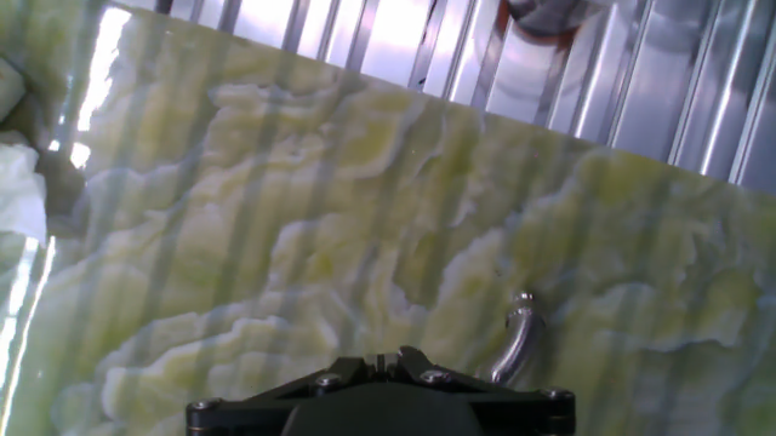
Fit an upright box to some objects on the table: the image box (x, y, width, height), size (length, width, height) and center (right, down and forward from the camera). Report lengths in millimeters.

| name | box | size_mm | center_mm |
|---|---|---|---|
| curved metal handle | [478, 293, 68, 93] | [51, 20, 44] | [70, 68, 314] |

